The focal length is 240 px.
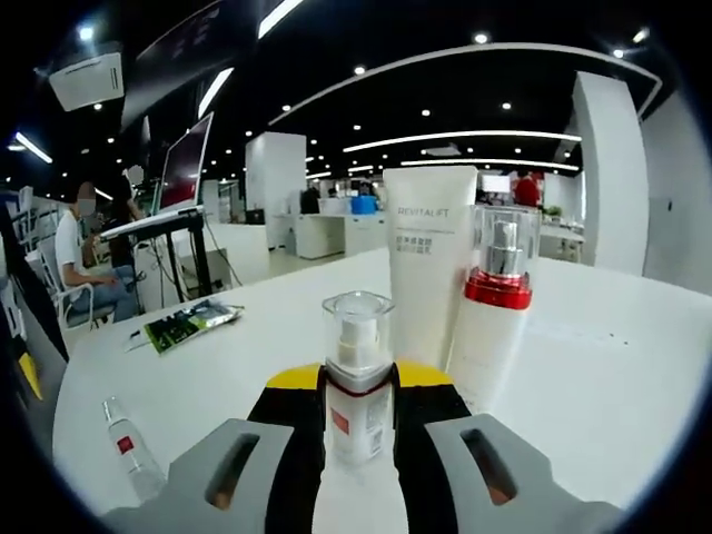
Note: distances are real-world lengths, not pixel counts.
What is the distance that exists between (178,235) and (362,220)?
2029mm

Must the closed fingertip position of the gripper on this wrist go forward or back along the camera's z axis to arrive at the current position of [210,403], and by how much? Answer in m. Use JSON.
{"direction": "forward", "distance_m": 0.029}

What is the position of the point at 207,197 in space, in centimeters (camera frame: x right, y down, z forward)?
(-348.9, -151.1, 451.0)

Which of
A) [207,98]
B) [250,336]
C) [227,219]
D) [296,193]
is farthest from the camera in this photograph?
[227,219]

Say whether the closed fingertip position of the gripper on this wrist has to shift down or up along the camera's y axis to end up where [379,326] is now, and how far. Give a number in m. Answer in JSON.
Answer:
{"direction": "up", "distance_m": 0.027}

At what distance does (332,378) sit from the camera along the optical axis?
0.098 m

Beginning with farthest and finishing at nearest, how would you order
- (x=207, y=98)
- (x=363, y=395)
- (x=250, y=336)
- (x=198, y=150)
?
(x=207, y=98) → (x=198, y=150) → (x=250, y=336) → (x=363, y=395)

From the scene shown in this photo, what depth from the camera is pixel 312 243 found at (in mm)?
3627

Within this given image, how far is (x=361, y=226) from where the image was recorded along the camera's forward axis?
9.341ft

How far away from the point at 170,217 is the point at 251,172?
4477mm

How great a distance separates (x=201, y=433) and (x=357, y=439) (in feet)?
0.436

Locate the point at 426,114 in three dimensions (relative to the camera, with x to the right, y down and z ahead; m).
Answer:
(1.204, -2.606, 3.412)

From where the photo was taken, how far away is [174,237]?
129.8 centimetres

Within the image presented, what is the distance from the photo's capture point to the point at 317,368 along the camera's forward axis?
0.317 ft

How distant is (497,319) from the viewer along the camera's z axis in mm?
97

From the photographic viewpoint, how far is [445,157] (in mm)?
5276

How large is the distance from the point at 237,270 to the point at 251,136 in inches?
152.13

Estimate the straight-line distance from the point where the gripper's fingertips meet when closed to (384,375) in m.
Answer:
0.027

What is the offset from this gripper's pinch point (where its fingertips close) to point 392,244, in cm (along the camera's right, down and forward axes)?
(1.0, -6.7, 1.5)

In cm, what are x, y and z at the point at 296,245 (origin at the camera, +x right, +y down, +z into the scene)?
(-102.1, -28.7, 382.3)

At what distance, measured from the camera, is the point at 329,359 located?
0.342 feet

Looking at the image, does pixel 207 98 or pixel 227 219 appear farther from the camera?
pixel 227 219

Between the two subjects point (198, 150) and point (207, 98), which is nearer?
point (198, 150)

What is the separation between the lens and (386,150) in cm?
537.0

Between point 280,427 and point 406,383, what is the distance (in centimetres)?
5.2

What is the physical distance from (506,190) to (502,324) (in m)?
4.944

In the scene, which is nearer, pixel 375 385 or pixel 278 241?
pixel 375 385
